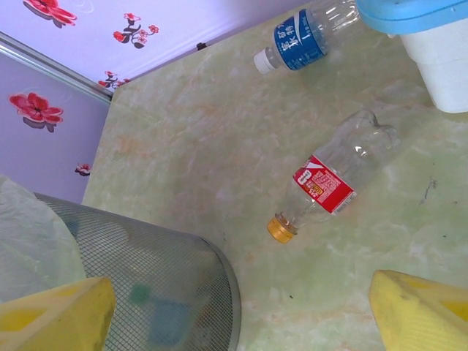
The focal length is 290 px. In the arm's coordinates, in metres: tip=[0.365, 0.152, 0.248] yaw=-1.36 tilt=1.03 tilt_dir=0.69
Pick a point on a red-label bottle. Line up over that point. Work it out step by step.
Red-label bottle: at (329, 183)
Going straight down, the gripper lands at: (396, 296)
Gap right in the picture ≈ -0.024 m
Gap up in the picture ≈ 0.101 m
Picture right, in the arm's axes = (cos(yaw), sin(yaw)) = (cos(-1.36), sin(-1.36)) = (0.209, -0.978)
Picture up, in the arm's axes = (-sin(yaw), cos(yaw)) = (0.978, 0.209)
Move = gap right × picture right + gap up × picture up = -0.024 × (0.209, -0.978) + 0.101 × (0.978, 0.209) = (0.094, 0.045) m
New position = tip + move = (0.365, 0.152) + (0.094, 0.045) = (0.459, 0.197) m
Distance to move = √(0.094² + 0.045²) = 0.104 m
Lined up already (within 0.02 m)? 0.104 ≥ 0.02, so no
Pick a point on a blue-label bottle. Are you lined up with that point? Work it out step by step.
Blue-label bottle: at (300, 36)
Going straight down, the gripper lands at: (396, 296)
Gap right in the picture ≈ -0.026 m
Gap up in the picture ≈ 0.295 m
Picture right, in the arm's axes = (cos(yaw), sin(yaw)) = (cos(-1.36), sin(-1.36)) = (0.209, -0.978)
Picture up, in the arm's axes = (-sin(yaw), cos(yaw)) = (0.978, 0.209)
Move = gap right × picture right + gap up × picture up = -0.026 × (0.209, -0.978) + 0.295 × (0.978, 0.209) = (0.283, 0.087) m
New position = tip + move = (0.365, 0.152) + (0.283, 0.087) = (0.648, 0.239) m
Distance to move = √(0.283² + 0.087²) = 0.296 m
Lined up (within 0.02 m)? 0.296 ≥ 0.02, so no
